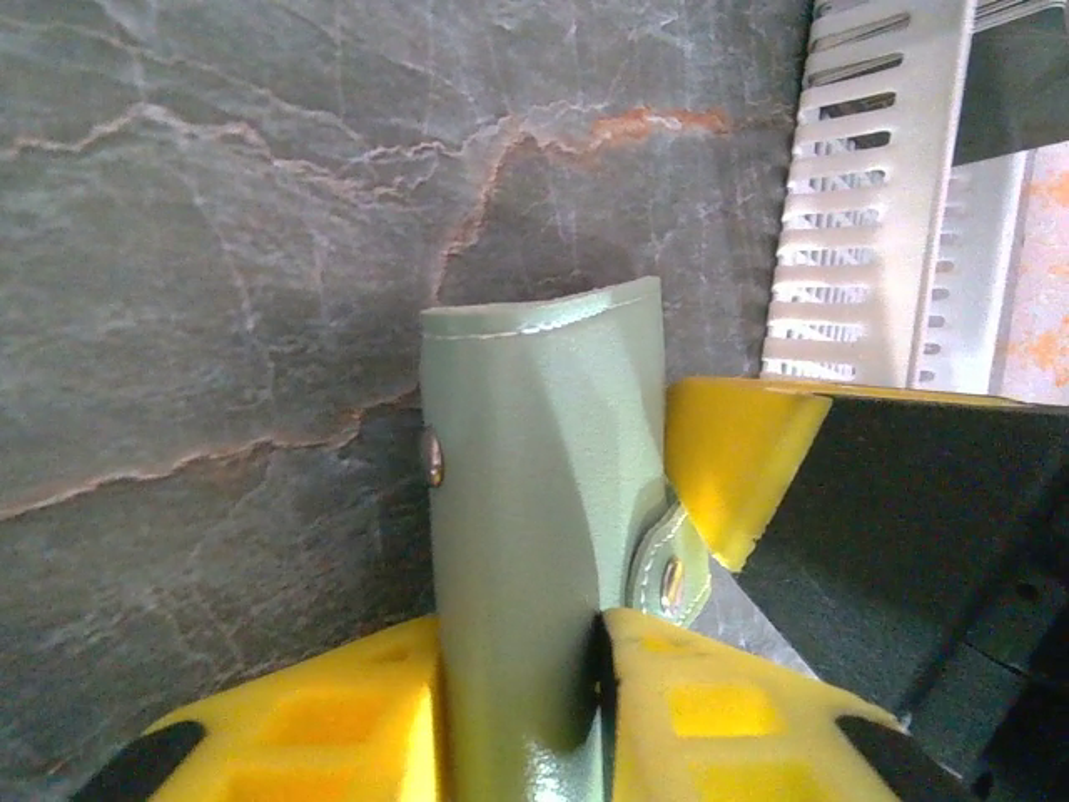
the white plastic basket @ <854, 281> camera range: 16.1 cm.
